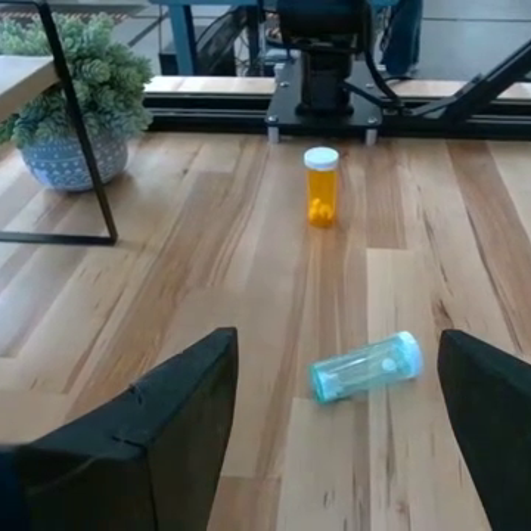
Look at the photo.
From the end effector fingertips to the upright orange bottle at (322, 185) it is 28.7 cm.
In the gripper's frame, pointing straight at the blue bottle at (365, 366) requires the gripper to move down.
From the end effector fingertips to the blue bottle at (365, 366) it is 17.1 cm.
